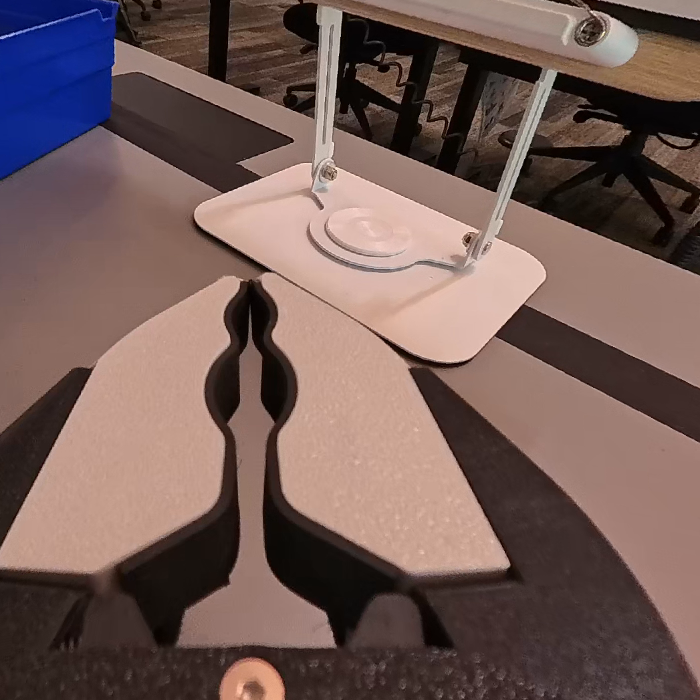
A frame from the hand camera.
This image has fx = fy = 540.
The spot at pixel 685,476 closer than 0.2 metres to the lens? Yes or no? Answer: No
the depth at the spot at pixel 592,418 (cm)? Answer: 32 centimetres
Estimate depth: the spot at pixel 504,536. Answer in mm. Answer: 74 millimetres
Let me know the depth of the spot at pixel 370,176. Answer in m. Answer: 0.49 metres
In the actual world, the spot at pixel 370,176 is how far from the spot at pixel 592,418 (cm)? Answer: 28 centimetres
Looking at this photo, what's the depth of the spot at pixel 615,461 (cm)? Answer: 30 centimetres
